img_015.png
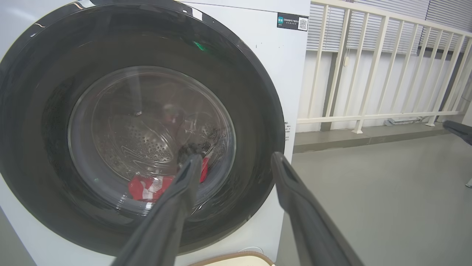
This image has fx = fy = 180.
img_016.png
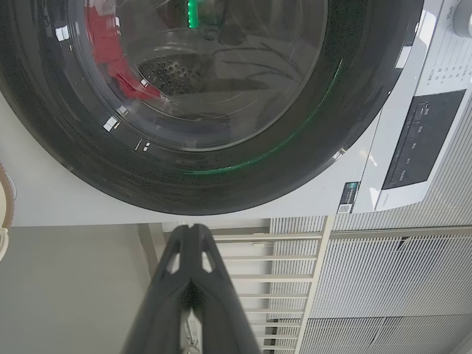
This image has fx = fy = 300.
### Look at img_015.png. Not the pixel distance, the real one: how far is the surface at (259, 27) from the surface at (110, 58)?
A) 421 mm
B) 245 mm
B

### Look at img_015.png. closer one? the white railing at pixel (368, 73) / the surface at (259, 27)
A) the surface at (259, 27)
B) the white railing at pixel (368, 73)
A

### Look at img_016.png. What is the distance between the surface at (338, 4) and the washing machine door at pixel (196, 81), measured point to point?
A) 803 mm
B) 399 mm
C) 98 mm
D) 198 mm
D

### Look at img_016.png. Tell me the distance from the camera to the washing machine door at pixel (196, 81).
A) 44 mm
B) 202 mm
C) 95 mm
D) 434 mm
D

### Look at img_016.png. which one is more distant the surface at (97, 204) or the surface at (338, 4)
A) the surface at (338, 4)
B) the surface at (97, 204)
B

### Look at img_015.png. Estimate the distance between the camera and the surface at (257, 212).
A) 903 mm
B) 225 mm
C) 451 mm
C

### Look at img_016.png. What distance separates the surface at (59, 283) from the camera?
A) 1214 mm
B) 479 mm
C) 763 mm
C

